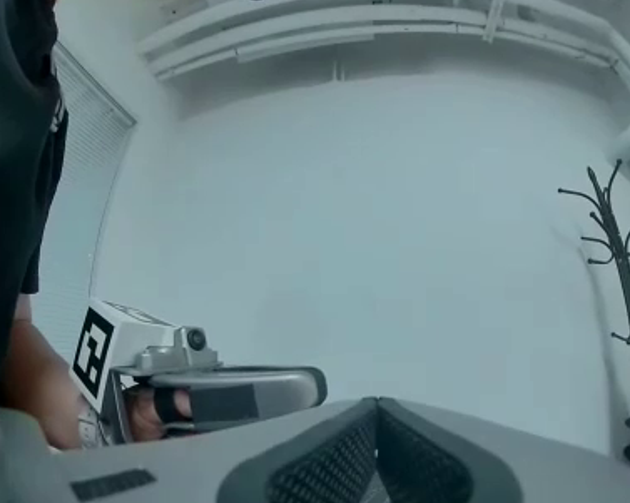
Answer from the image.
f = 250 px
Q: I'd like the distance from the camera to point x=251, y=199. (Unit: m)
A: Point x=251, y=199 sits about 1.3 m away.
Q: I'd like the distance from the camera to point x=273, y=91. (Unit: m)
A: Point x=273, y=91 sits about 1.5 m away.
Q: I'd like the distance from the camera to point x=503, y=174. (Unit: m)
A: Point x=503, y=174 sits about 1.0 m away.
Q: I'd like the distance from the camera to point x=231, y=246. (Unit: m)
A: Point x=231, y=246 sits about 1.2 m away.
